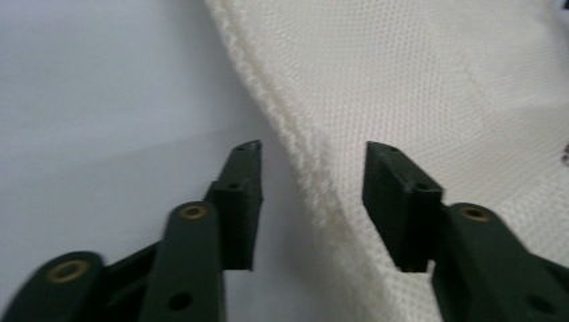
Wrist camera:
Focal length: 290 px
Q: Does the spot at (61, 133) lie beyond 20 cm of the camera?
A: no
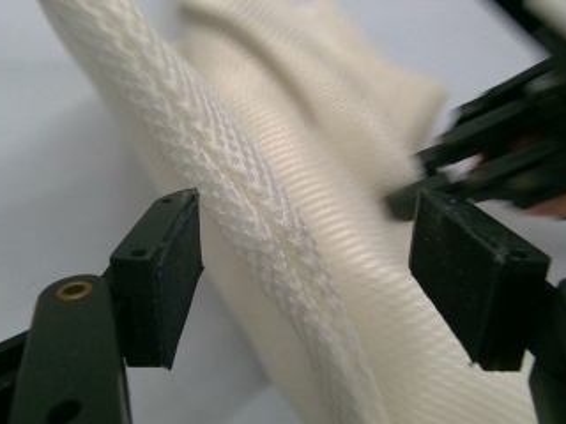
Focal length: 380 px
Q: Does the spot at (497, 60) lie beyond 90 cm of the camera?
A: no
